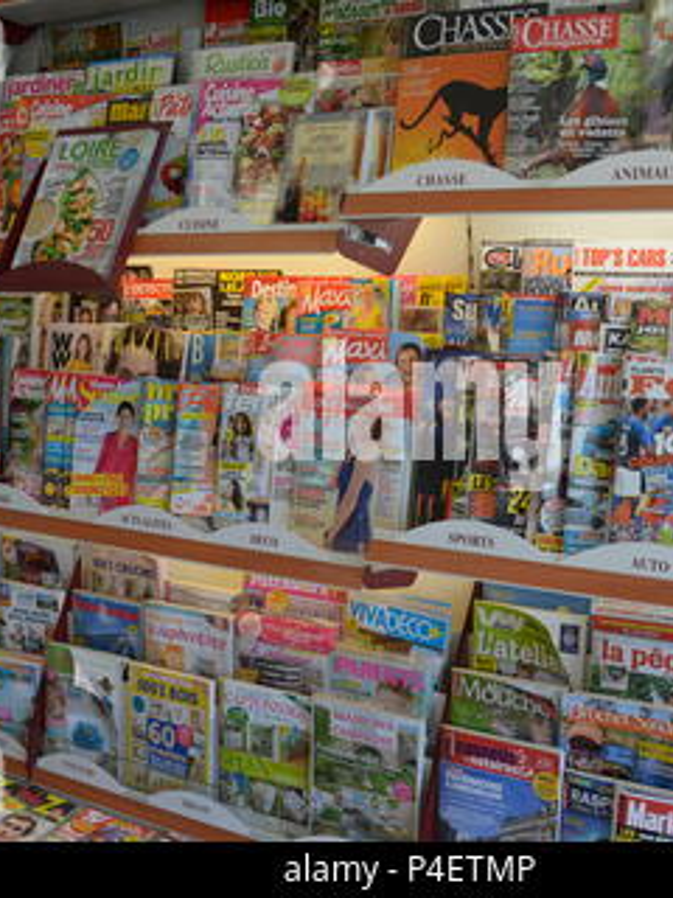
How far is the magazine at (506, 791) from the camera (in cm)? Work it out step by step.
Edges: (437, 783), (562, 783)
Real span ≈ 22.1 cm
Span in pixels = 562 - 437 = 125 px
Focal length ≈ 1000 px
Distance = focal length * real span / span in pixels = 1000 * 22.1 / 125 = 176.8 cm
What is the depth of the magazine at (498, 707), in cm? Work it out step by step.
Edges: (446, 695), (561, 718)
Real span ≈ 20.9 cm
Span in pixels = sqrt((561 - 446)^2 + (718 - 695)^2) = 117 px
Distance = focal length * real span / span in pixels = 1000 * 20.9 / 117 = 178.6 cm
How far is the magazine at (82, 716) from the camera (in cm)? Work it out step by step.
Edges: (53, 643), (115, 775)
Real span ≈ 31.8 cm
Span in pixels = sqrt((115 - 53)^2 + (775 - 643)^2) = 146 px
Distance = focal length * real span / span in pixels = 1000 * 31.8 / 146 = 217.8 cm
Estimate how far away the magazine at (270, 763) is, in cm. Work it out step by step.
Edges: (278, 689), (276, 827)
Real span ≈ 27.1 cm
Span in pixels = sqrt((278 - 276)^2 + (827 - 689)^2) = 138 px
Distance = focal length * real span / span in pixels = 1000 * 27.1 / 138 = 196.4 cm
